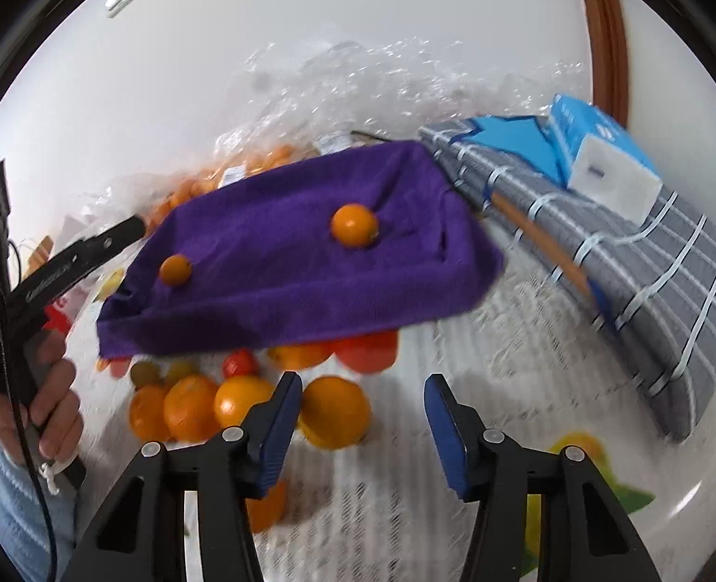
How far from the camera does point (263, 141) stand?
1.234ft

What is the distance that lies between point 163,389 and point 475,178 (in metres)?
0.273

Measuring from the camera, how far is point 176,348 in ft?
0.614

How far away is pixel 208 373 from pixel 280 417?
0.123m

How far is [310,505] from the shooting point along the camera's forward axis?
0.106m

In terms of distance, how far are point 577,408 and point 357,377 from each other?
4.74 inches

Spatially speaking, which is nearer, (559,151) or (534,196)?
(534,196)

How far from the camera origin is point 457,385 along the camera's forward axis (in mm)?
133

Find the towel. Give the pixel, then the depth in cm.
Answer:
(288,269), 21.8 cm

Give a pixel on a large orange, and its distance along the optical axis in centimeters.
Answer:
(335,411), 10.4 centimeters

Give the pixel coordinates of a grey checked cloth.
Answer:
[615,250]

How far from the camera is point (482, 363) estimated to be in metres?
0.137

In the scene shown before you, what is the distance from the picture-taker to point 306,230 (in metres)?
0.246

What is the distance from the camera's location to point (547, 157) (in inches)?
8.39

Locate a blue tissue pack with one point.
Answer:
(601, 152)

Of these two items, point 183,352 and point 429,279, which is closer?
point 429,279

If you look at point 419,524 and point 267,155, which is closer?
point 419,524

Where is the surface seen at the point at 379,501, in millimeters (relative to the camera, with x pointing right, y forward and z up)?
(9, 103, -93)

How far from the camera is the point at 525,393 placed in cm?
11.9

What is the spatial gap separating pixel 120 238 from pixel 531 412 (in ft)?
0.880

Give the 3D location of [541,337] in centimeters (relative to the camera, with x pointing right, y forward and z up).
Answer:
(10.3, 13.6, -2.5)
